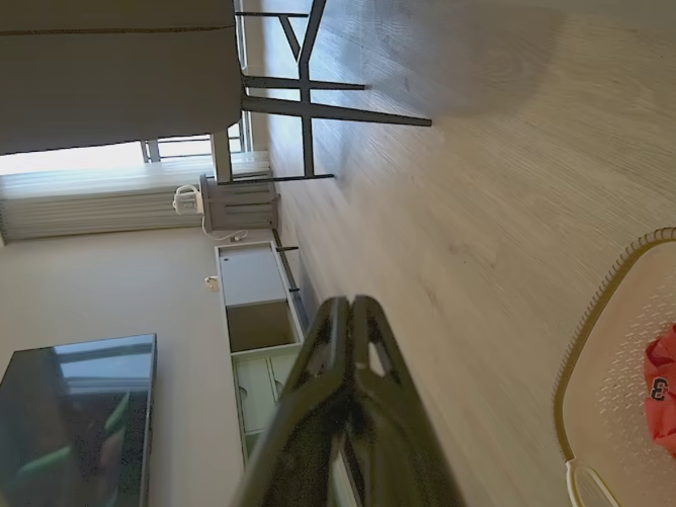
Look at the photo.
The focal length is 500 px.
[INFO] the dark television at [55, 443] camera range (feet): 7.3
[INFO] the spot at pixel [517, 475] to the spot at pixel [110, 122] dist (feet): 3.2
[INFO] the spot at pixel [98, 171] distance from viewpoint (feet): 11.1
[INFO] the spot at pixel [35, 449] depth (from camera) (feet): 7.2
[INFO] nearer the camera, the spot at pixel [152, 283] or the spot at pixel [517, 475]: spot at pixel [517, 475]
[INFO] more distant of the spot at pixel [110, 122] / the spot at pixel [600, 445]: spot at pixel [110, 122]
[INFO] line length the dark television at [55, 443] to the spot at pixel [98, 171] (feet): 6.1
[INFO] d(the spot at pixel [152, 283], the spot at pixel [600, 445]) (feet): 9.8
